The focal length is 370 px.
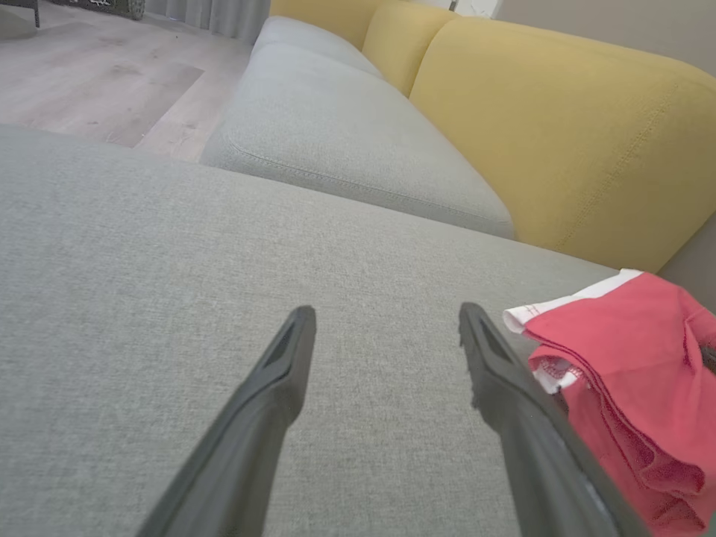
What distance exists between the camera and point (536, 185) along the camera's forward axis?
705mm

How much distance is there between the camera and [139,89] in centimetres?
150.2

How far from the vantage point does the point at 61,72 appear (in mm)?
1403

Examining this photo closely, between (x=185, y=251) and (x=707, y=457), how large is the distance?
1.050ft

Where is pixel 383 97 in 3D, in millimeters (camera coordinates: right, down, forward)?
(73, -484, 1046)

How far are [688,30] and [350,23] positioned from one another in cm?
210.0

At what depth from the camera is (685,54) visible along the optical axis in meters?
0.765

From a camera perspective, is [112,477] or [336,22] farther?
[336,22]

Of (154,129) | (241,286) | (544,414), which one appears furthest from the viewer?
(154,129)

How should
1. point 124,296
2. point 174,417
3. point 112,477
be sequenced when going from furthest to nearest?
point 124,296 → point 174,417 → point 112,477

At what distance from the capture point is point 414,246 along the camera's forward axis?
1.146 feet

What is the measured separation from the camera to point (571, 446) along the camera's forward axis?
5.9 centimetres

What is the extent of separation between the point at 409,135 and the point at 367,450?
0.696 m

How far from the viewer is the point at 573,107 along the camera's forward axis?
2.141 ft

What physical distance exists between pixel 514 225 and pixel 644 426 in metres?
0.579

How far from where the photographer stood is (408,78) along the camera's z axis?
1.537 metres

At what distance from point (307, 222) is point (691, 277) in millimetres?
798

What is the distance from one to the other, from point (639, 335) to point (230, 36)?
3.716 metres

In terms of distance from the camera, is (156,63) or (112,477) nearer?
(112,477)

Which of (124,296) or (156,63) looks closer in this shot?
(124,296)

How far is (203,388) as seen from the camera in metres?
0.174

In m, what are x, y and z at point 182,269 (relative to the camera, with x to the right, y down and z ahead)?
(-0.108, 0.001, 0.232)

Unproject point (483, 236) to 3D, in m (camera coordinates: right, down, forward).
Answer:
(0.157, -0.041, 0.448)
